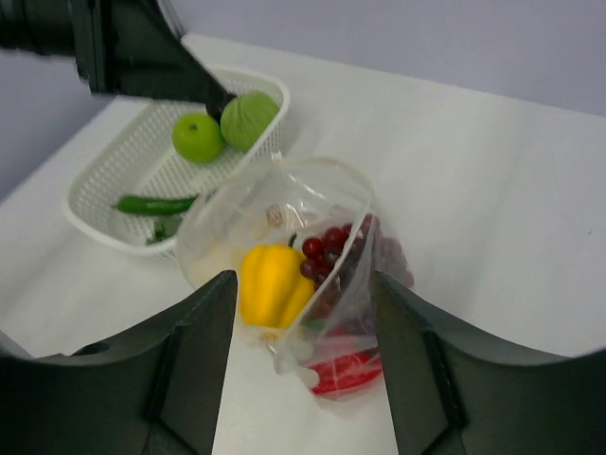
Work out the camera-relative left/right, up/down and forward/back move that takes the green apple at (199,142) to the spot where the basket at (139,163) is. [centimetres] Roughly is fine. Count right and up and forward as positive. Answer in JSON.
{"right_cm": -11, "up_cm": -2, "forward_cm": 5}
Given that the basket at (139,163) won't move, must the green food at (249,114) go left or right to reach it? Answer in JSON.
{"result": "left"}
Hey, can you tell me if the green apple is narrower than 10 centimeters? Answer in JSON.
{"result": true}
